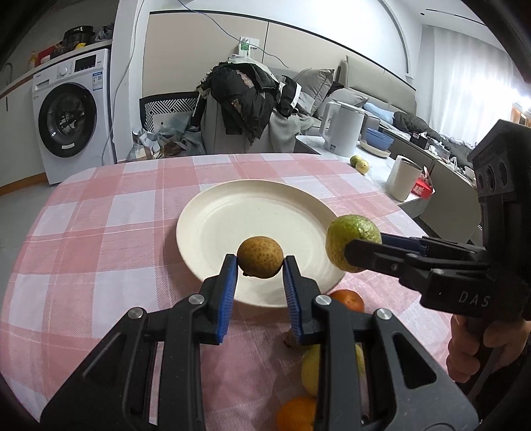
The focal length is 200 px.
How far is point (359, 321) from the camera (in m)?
0.066
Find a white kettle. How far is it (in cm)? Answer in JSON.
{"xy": [342, 132], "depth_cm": 93.1}
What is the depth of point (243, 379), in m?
0.140
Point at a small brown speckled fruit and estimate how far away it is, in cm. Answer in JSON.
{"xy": [260, 256], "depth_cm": 12.9}
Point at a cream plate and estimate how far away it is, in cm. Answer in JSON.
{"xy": [232, 212], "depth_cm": 32.2}
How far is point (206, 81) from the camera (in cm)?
120.9
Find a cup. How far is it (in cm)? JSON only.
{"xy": [403, 177], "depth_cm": 65.4}
